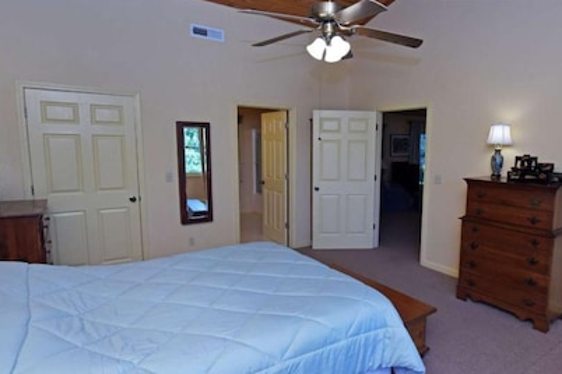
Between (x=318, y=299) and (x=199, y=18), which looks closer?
(x=318, y=299)

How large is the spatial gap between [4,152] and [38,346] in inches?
124

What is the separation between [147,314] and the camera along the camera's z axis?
202 cm

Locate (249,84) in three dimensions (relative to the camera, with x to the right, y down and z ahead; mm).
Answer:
(-354, -1304, 5106)

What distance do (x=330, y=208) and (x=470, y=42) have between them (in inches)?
108

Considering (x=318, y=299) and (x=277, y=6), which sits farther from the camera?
(x=277, y=6)

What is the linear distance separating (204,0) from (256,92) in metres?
1.17

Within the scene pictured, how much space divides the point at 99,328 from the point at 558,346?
3073 mm

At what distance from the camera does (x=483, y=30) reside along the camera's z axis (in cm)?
371

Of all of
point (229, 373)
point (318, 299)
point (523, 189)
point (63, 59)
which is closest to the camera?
point (229, 373)

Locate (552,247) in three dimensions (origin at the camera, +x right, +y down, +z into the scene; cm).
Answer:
(219, 49, 281)

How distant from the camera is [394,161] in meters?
9.06

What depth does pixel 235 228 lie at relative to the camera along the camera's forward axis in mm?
5246

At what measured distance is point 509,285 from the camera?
3124 mm

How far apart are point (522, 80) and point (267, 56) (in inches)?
122

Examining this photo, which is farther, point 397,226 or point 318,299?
point 397,226

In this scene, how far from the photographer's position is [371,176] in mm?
5260

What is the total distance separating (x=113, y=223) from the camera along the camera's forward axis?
4.64 m

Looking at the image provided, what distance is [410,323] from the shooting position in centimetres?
239

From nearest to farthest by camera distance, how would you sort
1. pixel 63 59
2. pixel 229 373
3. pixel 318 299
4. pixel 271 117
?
pixel 229 373 < pixel 318 299 < pixel 63 59 < pixel 271 117

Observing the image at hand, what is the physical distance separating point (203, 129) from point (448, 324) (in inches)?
137

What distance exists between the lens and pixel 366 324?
6.53 feet

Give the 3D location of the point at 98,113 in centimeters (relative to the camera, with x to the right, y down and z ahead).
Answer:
(-185, -76, 446)
